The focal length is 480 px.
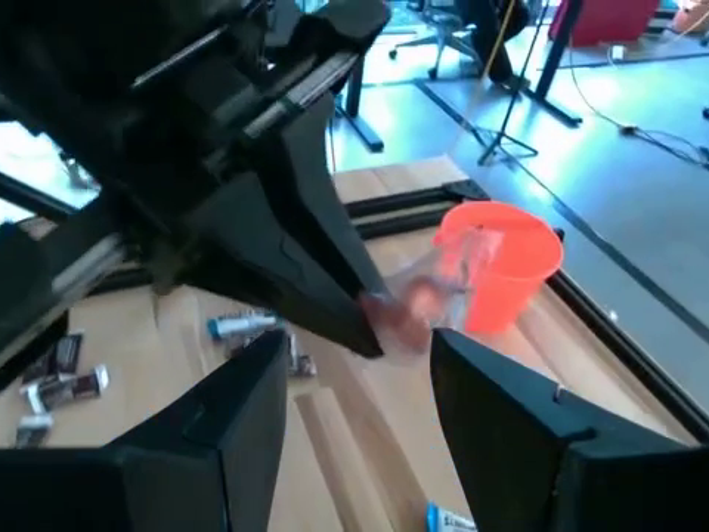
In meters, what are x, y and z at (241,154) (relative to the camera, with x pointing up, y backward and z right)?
(0.034, -0.143, -0.034)

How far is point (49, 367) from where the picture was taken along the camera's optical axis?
50.3 centimetres

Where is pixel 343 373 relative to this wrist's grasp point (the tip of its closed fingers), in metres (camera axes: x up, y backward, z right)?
(-0.107, -0.452, -0.017)

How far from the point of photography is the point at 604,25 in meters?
4.162

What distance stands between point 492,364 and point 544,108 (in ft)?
11.749

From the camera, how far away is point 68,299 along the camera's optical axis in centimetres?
12.1

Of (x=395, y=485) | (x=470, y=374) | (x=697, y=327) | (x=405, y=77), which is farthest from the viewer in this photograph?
(x=405, y=77)

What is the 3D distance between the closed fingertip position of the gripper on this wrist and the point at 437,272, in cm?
4.1

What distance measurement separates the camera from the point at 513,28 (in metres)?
3.177

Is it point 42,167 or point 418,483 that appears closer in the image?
point 418,483

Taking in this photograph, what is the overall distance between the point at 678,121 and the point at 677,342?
2.094 meters

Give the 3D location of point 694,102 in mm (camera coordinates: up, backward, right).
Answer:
(1163, -3550, 2416)

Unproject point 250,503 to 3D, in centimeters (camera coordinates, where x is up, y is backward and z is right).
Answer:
(-3.6, -7.1, -1.6)

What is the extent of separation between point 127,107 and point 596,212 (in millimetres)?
2644

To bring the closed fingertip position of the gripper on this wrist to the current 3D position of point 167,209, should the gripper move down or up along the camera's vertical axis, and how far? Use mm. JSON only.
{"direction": "up", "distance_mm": 33}

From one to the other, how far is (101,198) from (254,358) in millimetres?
79

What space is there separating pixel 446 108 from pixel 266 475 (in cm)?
324.6

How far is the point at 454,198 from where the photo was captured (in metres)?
0.819

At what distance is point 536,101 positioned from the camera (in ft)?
10.954

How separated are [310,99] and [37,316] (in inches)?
4.13

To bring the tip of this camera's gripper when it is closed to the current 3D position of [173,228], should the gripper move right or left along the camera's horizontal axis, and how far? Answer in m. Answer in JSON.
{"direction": "left", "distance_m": 0.050}

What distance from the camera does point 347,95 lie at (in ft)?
9.199

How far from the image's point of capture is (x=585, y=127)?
3.125 m

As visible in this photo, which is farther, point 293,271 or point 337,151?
point 337,151

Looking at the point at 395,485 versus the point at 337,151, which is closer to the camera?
the point at 395,485

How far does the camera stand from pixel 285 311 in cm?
15.8

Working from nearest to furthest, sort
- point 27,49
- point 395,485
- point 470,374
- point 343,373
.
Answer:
point 470,374 < point 27,49 < point 395,485 < point 343,373
